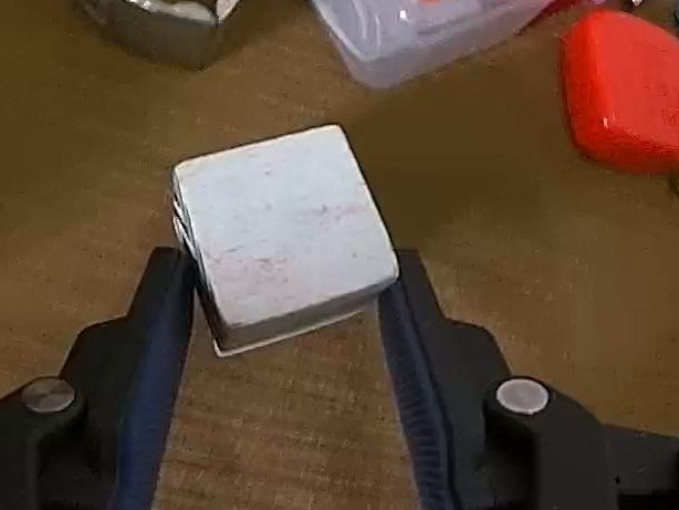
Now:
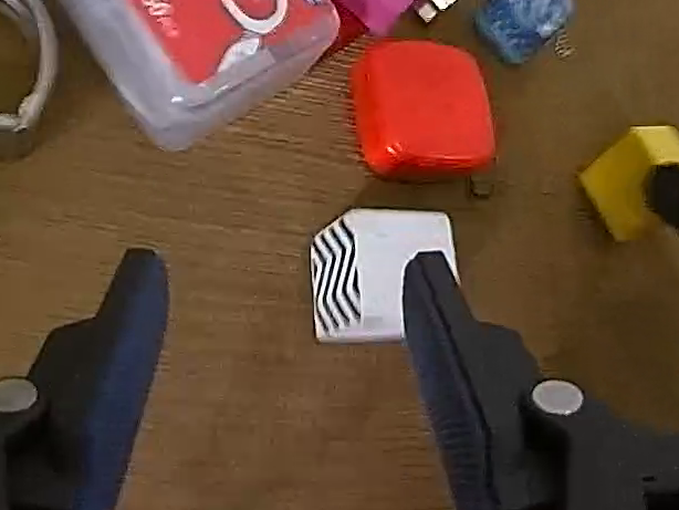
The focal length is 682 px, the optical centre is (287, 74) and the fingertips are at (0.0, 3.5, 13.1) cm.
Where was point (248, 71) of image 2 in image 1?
[473, 5]
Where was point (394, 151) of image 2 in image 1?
[608, 125]
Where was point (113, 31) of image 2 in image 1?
out of view
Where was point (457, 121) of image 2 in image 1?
[667, 106]
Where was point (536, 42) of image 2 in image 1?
out of view
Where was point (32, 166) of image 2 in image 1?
[208, 82]
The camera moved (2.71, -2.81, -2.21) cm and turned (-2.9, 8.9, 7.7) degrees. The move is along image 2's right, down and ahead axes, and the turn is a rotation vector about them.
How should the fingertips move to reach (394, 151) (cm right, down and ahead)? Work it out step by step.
Match in image 1: (608, 125)
Lens distortion: noticeable, but triangulation still works here
Without the rotation = (608, 125) rotated by (2.9, -8.9, -7.7) degrees = (488, 54)
Shift in y = 54 - 151 = -97 px
Pixels from centre = 54 - 74 = -20 px
Depth = (focal length × move down - pixels from centre × move ahead) / shift = (682 × (-2.81) - (-20) × (-2.21)) / (-97) = (-1916.42 - 44.2) / (-97) = -1960.62 / (-97) = 20.2 cm
Right of the camera = (x - centre x) × depth / focal length = (394 - 287) × 20.2 / 682 = 3.2 cm
Down from the camera = (y - centre y) × depth / focal length = (151 - 74) × 20.2 / 682 = 2.3 cm
Offset = (right, down, depth) - fingertips = (3.2, 2.3, 20.2) - (0.0, 3.5, 13.1) = (3.2, -1.2, 7.1) cm
Between the fingers? no
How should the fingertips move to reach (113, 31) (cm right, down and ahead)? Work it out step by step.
Match in image 1: out of view, so can't triangulate
Estimated depth ≈ 17.8 cm
Right of the camera = (x - centre x) × depth / focal length = (113 - 287) × 17.8 / 682 = -4.5 cm
Down from the camera = (y - centre y) × depth / focal length = (31 - 74) × 17.8 / 682 = -1.1 cm
Offset = (right, down, depth) - fingertips = (-4.5, -1.1, 17.8) - (0.0, 3.5, 13.1) = (-4.5, -4.6, 4.7) cm
Between the fingers? no
